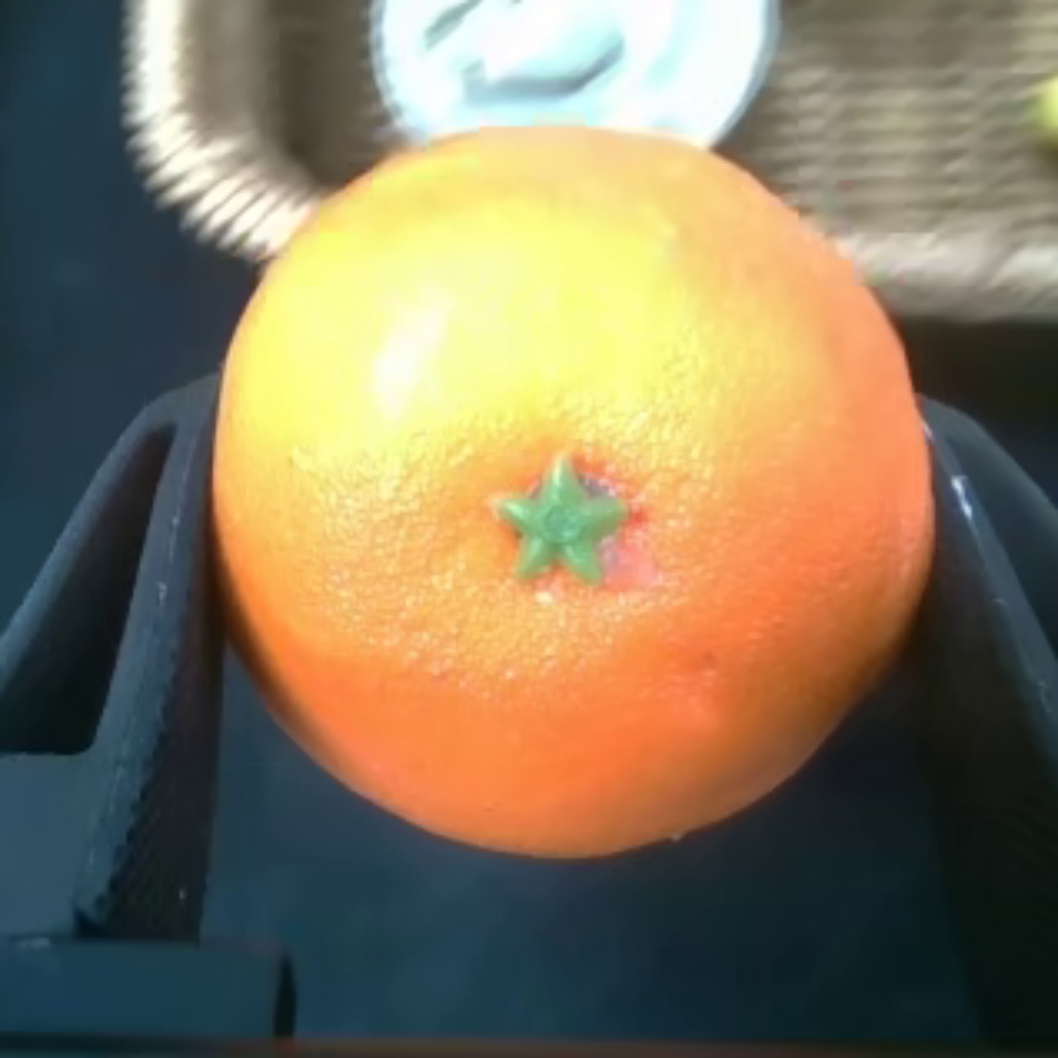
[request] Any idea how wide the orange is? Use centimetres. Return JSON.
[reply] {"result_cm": 6.9}
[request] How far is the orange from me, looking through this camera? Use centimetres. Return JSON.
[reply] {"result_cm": 9.0}
